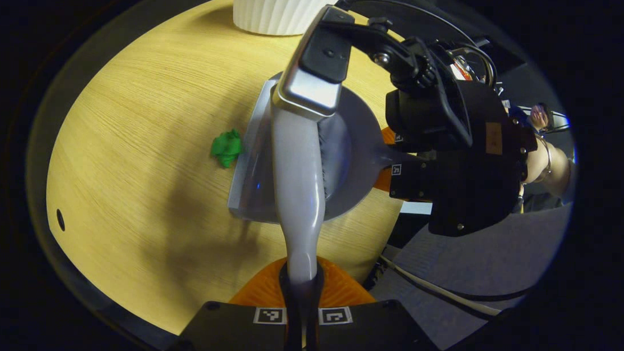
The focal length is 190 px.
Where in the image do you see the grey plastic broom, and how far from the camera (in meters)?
(297, 181), 0.110 meters

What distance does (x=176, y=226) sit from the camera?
0.563ft

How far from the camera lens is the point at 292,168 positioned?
10.9 cm

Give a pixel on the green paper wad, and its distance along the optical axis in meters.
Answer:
[227,147], 0.190 meters

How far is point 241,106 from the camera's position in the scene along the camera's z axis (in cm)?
20.7

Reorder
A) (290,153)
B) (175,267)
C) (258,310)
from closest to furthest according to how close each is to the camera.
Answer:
(258,310) < (290,153) < (175,267)

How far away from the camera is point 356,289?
0.089m

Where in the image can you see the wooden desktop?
[136,158]

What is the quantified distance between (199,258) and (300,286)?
0.167 metres

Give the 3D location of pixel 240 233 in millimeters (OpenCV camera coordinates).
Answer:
(-88, 82, 201)

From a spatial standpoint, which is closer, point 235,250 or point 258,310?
point 258,310

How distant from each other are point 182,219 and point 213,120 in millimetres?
146

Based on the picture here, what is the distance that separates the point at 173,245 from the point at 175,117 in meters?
0.191

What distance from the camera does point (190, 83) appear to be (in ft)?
0.597

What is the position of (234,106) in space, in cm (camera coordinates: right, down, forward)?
(-10.0, -10.2, 20.3)

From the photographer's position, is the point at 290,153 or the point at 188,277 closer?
the point at 290,153

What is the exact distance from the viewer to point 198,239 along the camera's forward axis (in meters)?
0.181

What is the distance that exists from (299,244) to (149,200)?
0.668 ft

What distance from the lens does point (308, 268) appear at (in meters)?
0.105

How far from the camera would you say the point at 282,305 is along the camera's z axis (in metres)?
0.073
